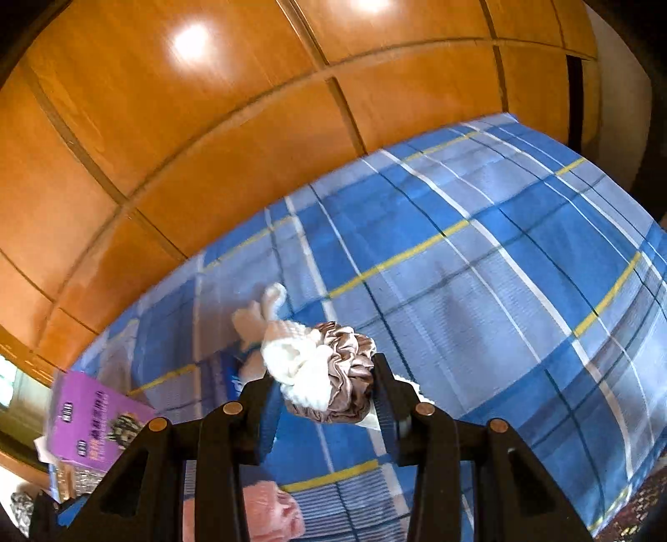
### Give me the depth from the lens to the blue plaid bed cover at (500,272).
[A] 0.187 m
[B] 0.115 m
A

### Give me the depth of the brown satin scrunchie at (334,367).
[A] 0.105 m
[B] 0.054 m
A

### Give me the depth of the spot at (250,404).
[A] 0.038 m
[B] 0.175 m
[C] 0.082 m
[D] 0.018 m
C

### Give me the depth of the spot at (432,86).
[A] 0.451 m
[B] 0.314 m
B

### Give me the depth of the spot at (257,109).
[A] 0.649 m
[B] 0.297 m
B

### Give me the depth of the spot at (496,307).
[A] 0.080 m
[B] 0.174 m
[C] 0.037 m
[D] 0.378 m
B

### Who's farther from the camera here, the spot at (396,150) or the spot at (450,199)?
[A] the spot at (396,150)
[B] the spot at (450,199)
A

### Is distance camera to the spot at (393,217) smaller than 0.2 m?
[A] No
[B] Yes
A

